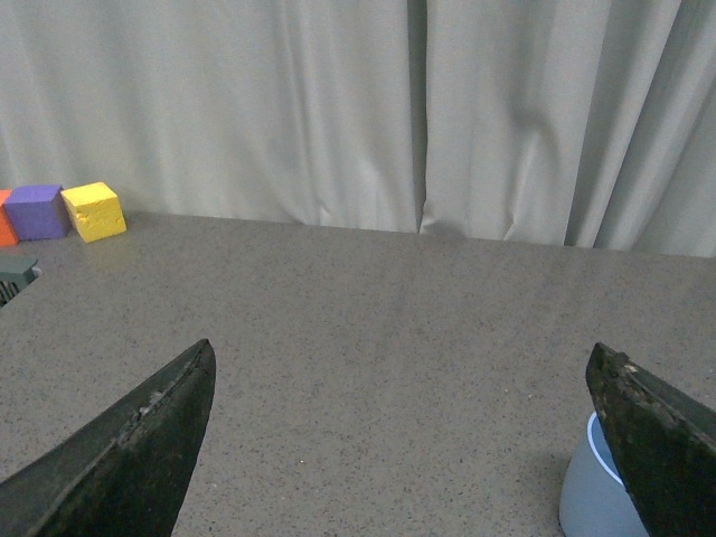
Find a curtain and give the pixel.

(336, 111)

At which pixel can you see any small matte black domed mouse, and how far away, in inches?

Small matte black domed mouse not visible

